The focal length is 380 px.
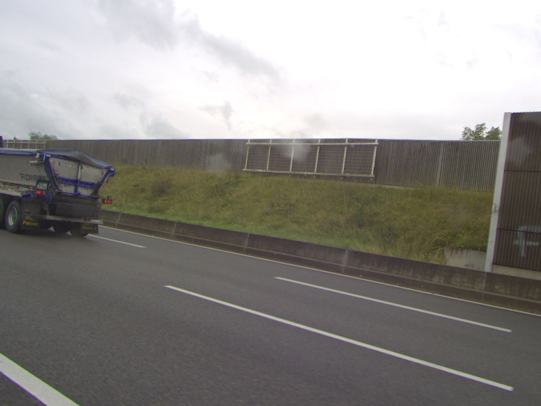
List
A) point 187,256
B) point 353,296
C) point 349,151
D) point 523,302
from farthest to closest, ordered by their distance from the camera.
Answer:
point 349,151 > point 187,256 > point 523,302 > point 353,296

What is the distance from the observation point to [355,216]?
62.8ft

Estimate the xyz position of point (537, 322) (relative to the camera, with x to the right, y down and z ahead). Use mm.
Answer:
(6553, 2829, 8701)

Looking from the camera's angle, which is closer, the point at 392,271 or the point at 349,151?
the point at 392,271

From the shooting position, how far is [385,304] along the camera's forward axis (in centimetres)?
853

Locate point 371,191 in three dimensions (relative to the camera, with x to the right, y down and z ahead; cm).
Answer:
(586, -65, 2172)

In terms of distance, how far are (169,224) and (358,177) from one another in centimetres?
1158

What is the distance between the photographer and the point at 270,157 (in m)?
28.5

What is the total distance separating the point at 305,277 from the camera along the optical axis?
11722mm

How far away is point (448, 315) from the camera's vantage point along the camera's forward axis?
809cm

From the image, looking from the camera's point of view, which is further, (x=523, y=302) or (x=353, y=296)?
(x=523, y=302)

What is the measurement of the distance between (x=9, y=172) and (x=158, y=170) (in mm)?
18962

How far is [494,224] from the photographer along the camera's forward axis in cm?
1287

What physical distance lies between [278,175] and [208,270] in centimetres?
1802

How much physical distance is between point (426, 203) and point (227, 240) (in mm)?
10000

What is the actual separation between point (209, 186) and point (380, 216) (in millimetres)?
14308

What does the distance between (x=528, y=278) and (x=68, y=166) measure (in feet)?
48.1

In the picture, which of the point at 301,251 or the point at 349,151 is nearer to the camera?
the point at 301,251

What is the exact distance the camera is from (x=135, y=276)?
827cm

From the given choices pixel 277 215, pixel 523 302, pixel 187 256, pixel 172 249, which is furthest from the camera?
pixel 277 215

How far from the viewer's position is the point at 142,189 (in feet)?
99.3

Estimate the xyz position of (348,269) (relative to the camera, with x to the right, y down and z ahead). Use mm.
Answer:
(2985, 2421, 14388)

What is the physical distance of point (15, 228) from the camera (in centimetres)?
1368
